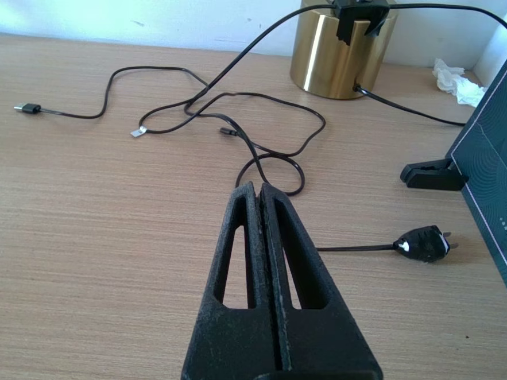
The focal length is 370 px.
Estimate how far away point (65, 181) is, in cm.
36.9
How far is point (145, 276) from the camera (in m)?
0.30
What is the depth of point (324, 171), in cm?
39.7
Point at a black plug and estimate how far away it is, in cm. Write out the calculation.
Position in the image: (422, 244)
Endpoints: (416, 228), (433, 261)
Apparent span = sqrt((433 - 416)**2 + (261 - 228)**2) = 37 px
Real span ~ 3.1 cm
Depth = focal length * real span / apparent span = 370 * 3.1 / 37 = 31.0 cm
